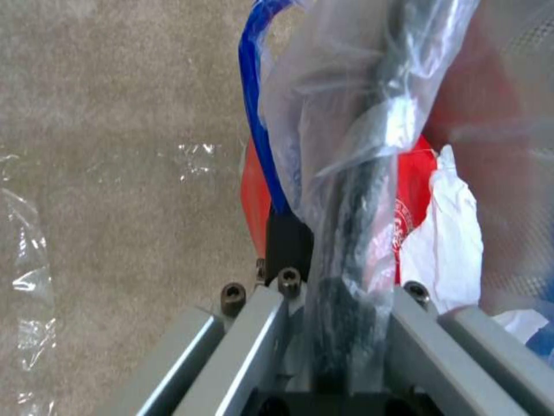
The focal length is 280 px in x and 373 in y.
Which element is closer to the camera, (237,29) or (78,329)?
(78,329)

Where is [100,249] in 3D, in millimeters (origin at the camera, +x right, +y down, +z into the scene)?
(-252, 45, 400)

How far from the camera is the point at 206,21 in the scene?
1.518 feet

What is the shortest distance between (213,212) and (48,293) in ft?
0.774

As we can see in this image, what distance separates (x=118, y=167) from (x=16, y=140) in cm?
12.7

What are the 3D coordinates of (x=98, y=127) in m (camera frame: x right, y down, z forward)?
(-0.259, -0.088, 0.408)

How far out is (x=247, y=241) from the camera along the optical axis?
0.461 m

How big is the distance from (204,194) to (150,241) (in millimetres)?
95

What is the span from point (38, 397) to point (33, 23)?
15.11 inches

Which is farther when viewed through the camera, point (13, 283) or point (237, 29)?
point (237, 29)

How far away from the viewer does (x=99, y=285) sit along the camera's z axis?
39.7 centimetres

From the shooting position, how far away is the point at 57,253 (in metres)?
0.385

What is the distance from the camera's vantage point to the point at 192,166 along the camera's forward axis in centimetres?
44.3

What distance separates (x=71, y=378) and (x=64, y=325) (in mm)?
55

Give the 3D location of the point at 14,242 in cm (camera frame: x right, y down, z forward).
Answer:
(-34.9, 3.5, 37.2)

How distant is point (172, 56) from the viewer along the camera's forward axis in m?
0.444

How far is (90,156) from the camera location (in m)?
0.403

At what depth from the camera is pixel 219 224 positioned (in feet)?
1.474

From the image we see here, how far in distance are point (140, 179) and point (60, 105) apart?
132mm

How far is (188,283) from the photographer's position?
0.431m
